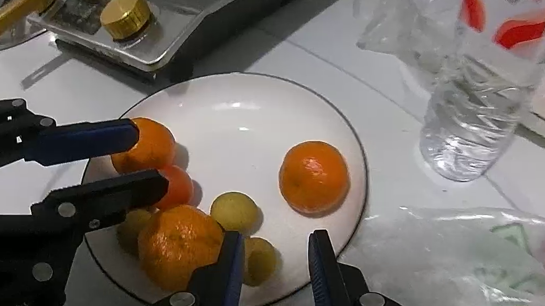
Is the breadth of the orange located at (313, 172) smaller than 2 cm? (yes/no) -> No
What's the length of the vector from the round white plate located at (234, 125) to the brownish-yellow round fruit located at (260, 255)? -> Approx. 11.4 cm
